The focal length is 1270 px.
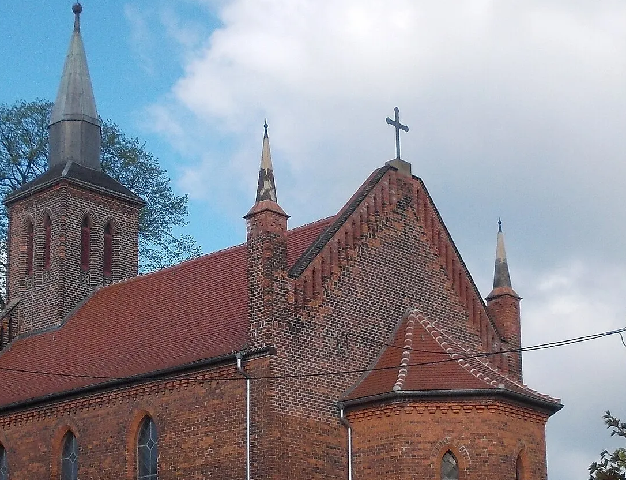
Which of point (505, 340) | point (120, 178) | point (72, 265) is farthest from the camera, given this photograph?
point (120, 178)

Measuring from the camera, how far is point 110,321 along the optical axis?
3489 centimetres

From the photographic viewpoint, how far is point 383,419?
27.4 meters

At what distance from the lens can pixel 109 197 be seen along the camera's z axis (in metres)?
41.0

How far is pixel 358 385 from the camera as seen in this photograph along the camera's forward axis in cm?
2858

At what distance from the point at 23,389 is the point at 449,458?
42.4 feet

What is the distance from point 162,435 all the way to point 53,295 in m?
10.9

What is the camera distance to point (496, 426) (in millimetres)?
26781

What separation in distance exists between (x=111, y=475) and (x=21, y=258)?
40.9 ft

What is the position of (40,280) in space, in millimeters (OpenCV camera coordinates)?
(-8453, 1256, 39206)

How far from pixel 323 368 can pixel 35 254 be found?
1488 centimetres

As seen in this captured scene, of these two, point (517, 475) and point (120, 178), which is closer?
point (517, 475)

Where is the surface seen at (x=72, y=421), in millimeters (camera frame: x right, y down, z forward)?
(-6064, 4575, 31776)

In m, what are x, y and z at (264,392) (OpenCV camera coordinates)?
(-1.02, 3.22, 26.76)

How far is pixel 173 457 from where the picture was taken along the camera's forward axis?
28542 millimetres

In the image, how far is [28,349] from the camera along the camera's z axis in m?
37.0

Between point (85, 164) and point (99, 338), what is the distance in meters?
9.50

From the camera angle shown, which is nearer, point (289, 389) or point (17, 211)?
point (289, 389)

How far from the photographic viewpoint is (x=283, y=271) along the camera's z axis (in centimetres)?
2762

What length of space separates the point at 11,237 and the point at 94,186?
11.3 ft

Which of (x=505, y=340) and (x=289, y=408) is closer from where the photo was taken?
(x=289, y=408)

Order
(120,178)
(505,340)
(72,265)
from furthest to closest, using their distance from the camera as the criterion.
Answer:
(120,178), (72,265), (505,340)

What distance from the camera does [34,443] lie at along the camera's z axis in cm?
3266
